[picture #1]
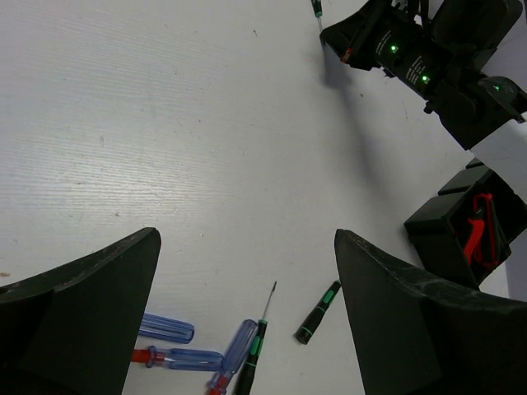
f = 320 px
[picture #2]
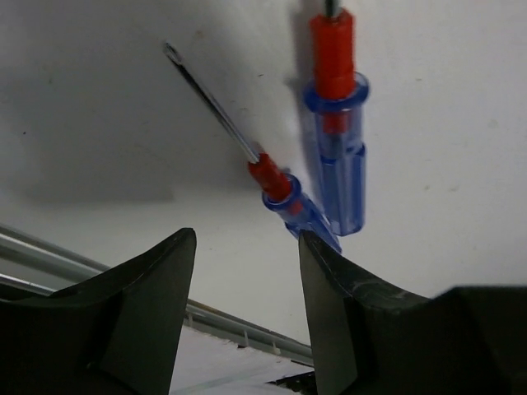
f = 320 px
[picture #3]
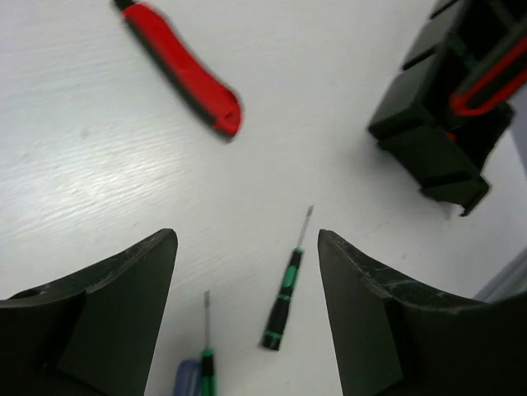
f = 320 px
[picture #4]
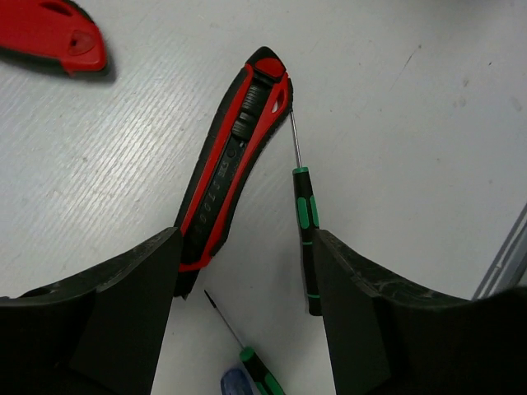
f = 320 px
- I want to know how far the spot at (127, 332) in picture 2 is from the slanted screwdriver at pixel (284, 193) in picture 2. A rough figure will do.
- 0.10 m
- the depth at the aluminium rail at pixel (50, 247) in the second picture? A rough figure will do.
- 0.18 m
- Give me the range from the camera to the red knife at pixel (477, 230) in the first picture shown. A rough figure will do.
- 0.49 m
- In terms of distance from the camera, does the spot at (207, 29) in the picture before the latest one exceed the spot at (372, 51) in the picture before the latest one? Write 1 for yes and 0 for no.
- 0
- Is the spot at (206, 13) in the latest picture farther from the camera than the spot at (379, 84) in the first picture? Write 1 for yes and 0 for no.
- 0
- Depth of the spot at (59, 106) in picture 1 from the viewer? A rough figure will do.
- 0.32 m
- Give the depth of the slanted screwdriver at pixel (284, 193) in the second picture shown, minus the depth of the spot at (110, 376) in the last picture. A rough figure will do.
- 0.07 m
